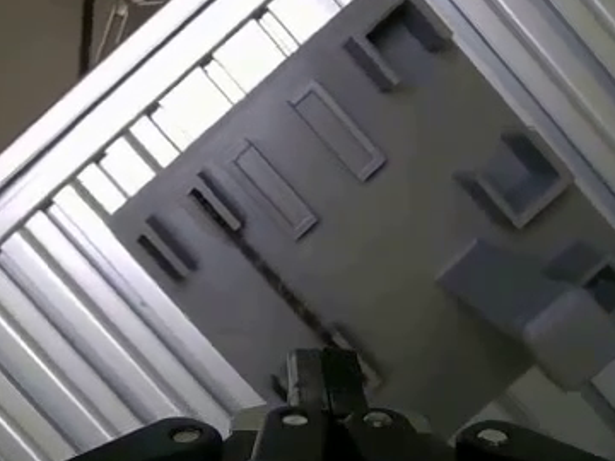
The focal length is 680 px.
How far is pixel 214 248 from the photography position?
364 mm

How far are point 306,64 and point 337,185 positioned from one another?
0.219ft

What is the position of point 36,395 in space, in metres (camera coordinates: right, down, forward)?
(-0.154, 0.093, 0.379)

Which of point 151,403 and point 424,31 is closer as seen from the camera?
point 424,31

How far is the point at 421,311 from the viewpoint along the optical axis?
377 millimetres

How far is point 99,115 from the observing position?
36.1 centimetres

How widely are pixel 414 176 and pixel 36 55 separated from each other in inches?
35.88

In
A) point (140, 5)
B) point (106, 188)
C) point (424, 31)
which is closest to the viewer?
point (424, 31)

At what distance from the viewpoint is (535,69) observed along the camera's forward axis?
37.1 cm

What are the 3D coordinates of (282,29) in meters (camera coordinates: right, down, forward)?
(-0.014, -0.109, 0.362)

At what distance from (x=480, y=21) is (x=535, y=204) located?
0.11m

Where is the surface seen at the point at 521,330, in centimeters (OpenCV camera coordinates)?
(7.5, 3.5, 24.4)

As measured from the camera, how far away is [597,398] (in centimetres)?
39.7

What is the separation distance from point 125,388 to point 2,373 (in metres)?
0.07

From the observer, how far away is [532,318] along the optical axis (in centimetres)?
24.5

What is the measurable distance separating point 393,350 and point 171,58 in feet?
0.66

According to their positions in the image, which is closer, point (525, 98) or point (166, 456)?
point (166, 456)

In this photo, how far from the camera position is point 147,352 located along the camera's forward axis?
379 mm

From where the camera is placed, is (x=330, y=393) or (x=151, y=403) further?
(x=151, y=403)

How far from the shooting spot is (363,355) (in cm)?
37.8

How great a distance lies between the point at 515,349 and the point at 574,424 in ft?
0.19

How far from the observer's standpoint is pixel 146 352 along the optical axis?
0.38 metres

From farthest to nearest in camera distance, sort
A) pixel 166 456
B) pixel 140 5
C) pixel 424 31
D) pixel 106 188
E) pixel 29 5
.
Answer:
pixel 29 5, pixel 140 5, pixel 106 188, pixel 424 31, pixel 166 456
